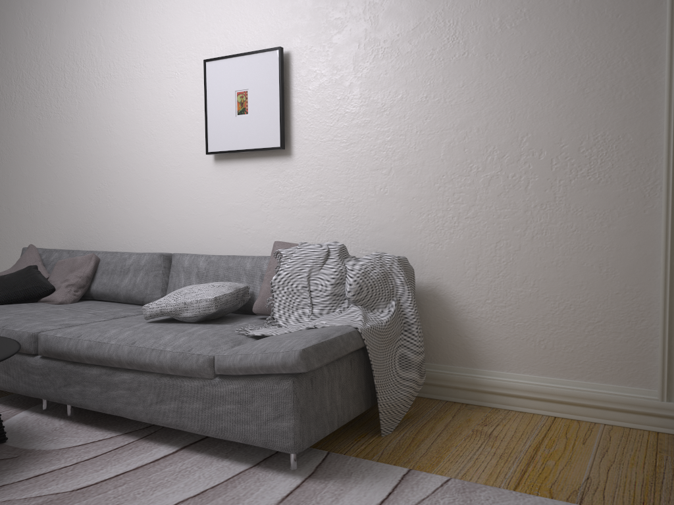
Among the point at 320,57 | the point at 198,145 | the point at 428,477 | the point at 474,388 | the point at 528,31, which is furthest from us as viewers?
the point at 198,145

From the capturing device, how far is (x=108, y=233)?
4.16 m

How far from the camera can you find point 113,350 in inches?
97.6

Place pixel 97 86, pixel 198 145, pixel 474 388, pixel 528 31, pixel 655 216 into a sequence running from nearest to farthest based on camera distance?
pixel 655 216 < pixel 528 31 < pixel 474 388 < pixel 198 145 < pixel 97 86

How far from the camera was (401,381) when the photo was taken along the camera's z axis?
2629 millimetres

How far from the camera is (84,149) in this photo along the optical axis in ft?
13.9

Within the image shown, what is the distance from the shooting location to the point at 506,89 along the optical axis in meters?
2.78

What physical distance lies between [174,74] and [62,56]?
1.14 meters

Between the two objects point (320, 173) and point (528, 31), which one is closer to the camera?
point (528, 31)

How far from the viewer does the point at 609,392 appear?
8.61ft

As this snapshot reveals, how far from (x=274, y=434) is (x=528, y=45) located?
206 centimetres

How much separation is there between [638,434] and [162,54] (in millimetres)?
3499

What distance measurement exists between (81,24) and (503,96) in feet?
10.3

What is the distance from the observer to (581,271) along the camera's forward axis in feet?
8.77

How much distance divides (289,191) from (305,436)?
1660mm

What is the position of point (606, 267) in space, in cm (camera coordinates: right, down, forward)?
(111, 6, 262)

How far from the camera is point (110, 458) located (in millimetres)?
2302

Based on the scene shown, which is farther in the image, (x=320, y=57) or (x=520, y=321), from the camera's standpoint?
(x=320, y=57)

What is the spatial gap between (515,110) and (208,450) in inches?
80.5

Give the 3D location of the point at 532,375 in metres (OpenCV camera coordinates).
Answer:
(0.83, 0.59, 2.81)

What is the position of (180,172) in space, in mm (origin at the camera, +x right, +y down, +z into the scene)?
(-1176, -526, 3804)

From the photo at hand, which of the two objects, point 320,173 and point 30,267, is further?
point 30,267

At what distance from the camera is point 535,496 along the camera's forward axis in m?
1.96
